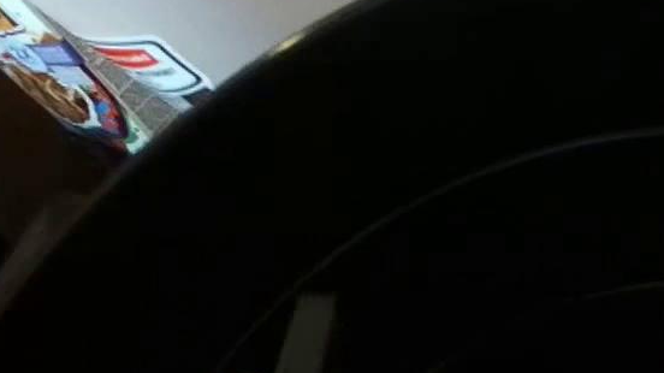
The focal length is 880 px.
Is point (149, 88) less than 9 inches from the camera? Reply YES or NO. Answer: NO
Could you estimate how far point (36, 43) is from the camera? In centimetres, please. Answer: It's about 61.6 centimetres away.
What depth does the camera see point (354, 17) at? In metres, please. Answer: Close to 0.211 metres.
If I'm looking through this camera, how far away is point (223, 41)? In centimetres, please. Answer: Looks like 38.0 centimetres.
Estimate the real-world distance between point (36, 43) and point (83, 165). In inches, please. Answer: roughly 6.2 inches
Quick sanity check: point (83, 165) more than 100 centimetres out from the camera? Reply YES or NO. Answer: NO
